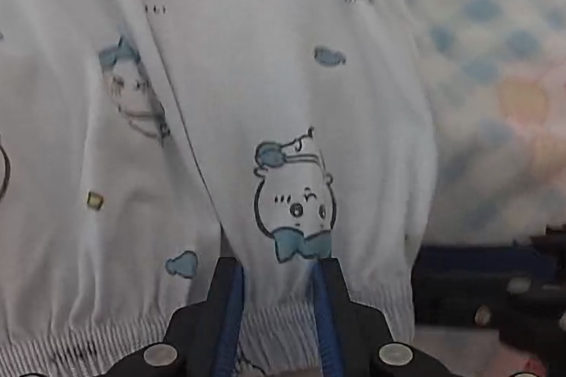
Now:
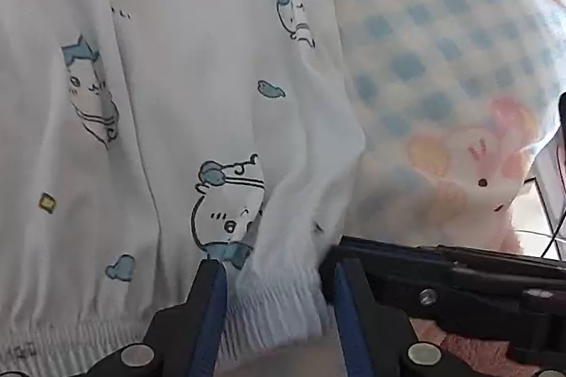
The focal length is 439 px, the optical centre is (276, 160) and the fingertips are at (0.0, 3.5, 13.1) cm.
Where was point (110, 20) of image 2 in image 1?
[144, 18]
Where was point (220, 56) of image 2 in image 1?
[268, 32]
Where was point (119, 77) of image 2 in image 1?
[159, 70]
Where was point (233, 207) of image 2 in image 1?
[296, 188]
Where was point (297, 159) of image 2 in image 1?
[366, 126]
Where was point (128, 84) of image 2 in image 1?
[169, 76]
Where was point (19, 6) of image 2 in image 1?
[50, 21]
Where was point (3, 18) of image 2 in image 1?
[38, 35]
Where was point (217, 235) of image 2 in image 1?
[283, 220]
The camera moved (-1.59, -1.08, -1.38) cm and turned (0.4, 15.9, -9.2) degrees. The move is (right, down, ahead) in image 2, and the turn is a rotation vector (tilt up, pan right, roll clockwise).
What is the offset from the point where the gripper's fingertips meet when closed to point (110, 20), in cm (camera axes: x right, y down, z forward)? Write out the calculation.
Same point in image 1: (144, 18)
Lens distortion: too large to triangulate
Estimated depth ≈ 13.6 cm
Right of the camera ≈ -5.6 cm
Down from the camera ≈ -4.7 cm
Offset = (right, down, depth) − fingertips = (-5.6, -4.7, 13.6) − (0.0, 3.5, 13.1) = (-5.6, -8.2, 0.5) cm
If I closed now, would that point be between the fingertips? no
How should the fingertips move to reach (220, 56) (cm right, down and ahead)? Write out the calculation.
Same point in image 1: (268, 32)
Lens distortion: small
Corrected for the turn = (268, 32) rotated by (-0.4, -15.9, 9.2) degrees = (165, 21)
Shift in x = 165 − 220 = -55 px
Pixels from centre = 165 − 276 = -111 px
Depth = (focal length × move right − pixels from centre × move ahead) ÷ shift = (439 × (-1.59) − (-111) × (-1.38)) ÷ (-55) = (-698.01 − 153.18) ÷ (-55) = -851.19 ÷ (-55) = 15.5 cm
Right of the camera = (x − centre x) × depth ÷ focal length = (220 − 276) × 15.5 ÷ 439 = -2.0 cm
Down from the camera = (y − centre y) × depth ÷ focal length = (56 − 160) × 15.5 ÷ 439 = -3.7 cm
Offset = (right, down, depth) − fingertips = (-2.0, -3.7, 15.5) − (0.0, 3.5, 13.1) = (-2.0, -7.2, 2.4) cm
If I closed now, would that point be between the fingertips? no
